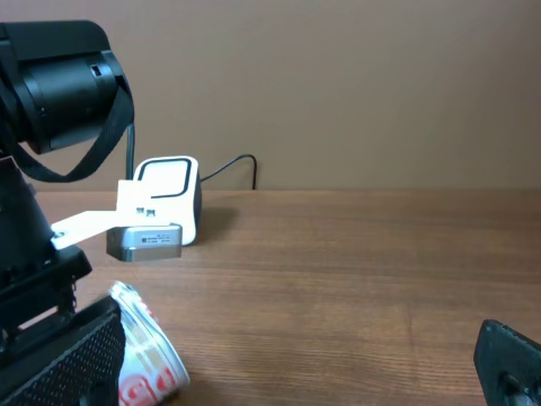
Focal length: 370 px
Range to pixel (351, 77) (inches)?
21.6in
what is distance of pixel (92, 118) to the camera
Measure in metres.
0.214m
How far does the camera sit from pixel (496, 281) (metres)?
0.377m
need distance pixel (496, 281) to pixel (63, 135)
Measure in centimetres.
41.5cm
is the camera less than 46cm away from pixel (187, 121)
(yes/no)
No
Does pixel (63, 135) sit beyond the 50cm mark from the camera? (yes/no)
No
